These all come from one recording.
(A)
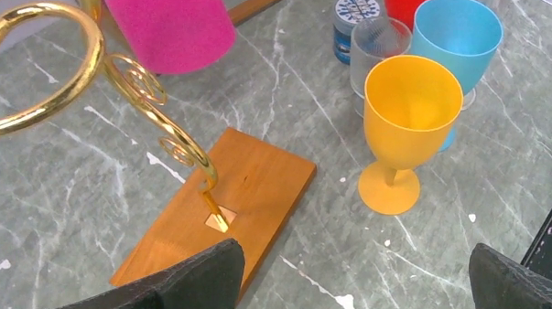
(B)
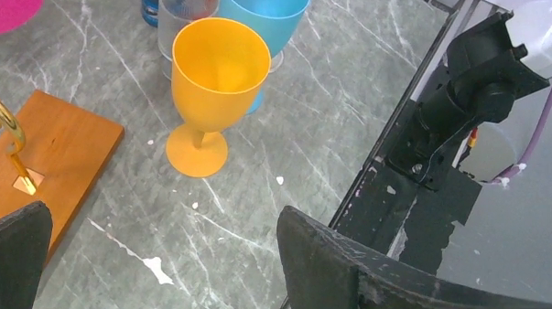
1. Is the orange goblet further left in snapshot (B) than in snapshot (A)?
Yes
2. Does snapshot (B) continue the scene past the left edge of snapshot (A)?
No
